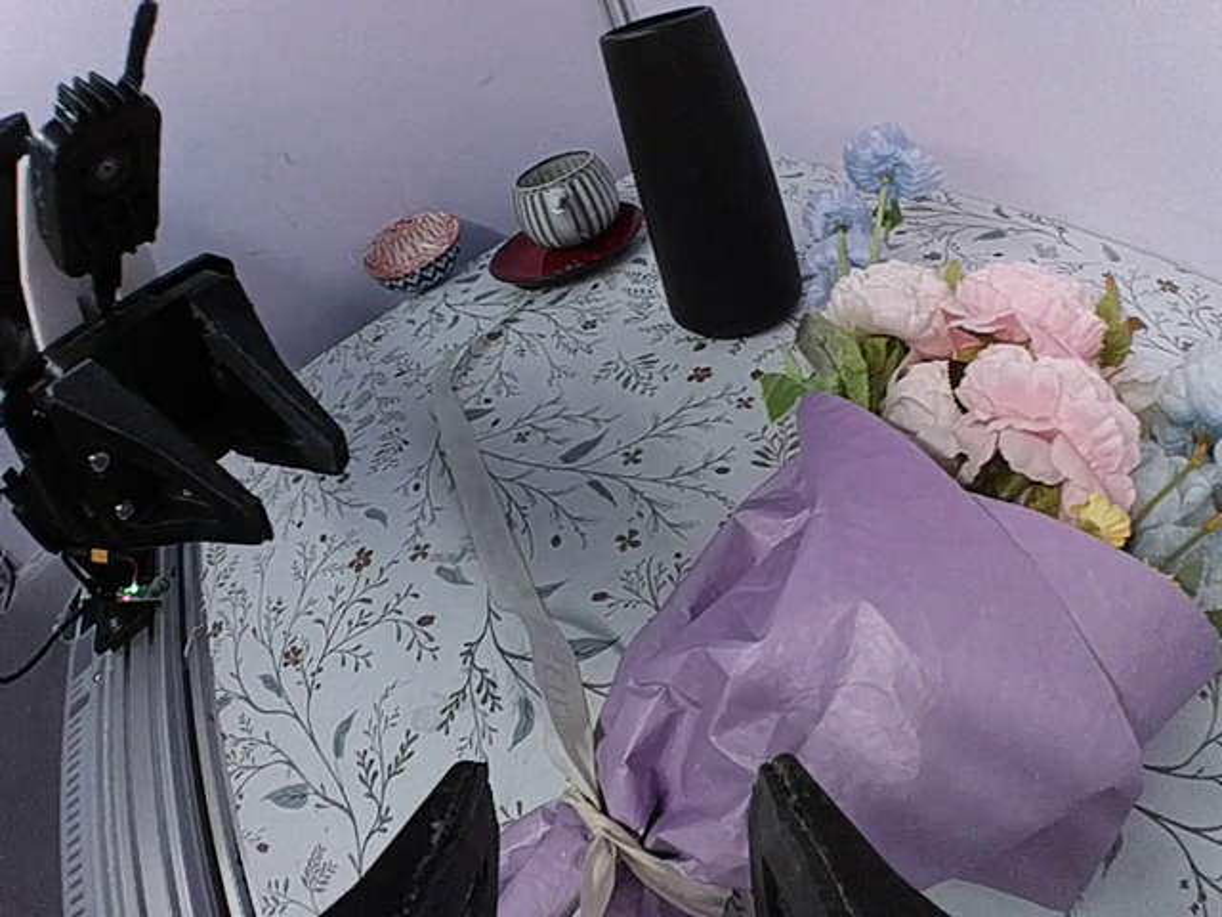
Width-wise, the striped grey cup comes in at 97mm.
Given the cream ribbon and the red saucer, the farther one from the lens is the red saucer.
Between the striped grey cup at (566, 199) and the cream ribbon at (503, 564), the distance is 346mm.
